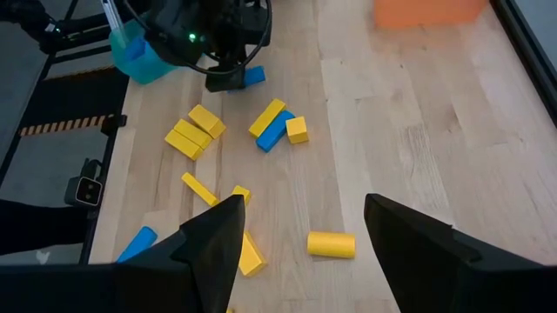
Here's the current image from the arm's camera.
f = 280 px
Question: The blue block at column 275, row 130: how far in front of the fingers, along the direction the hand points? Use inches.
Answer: 13.9 in

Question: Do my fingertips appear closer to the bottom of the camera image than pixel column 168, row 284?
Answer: no

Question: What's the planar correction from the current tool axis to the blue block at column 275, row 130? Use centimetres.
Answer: 1.8 cm left, 6.5 cm down

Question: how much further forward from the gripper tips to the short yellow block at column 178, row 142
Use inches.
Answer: 15.0 in

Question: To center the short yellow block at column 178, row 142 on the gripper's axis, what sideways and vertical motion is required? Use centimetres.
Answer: 19.0 cm left, 9.3 cm down

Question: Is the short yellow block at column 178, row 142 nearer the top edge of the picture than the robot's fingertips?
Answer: yes

